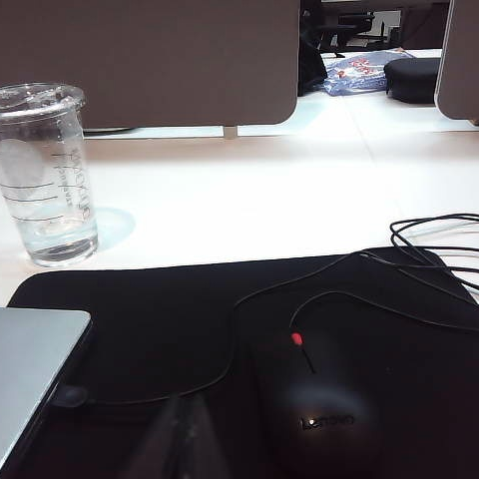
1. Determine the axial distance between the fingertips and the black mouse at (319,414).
roughly 9 cm
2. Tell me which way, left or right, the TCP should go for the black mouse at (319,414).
right
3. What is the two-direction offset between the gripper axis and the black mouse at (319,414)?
5 cm to the right and 11 cm down
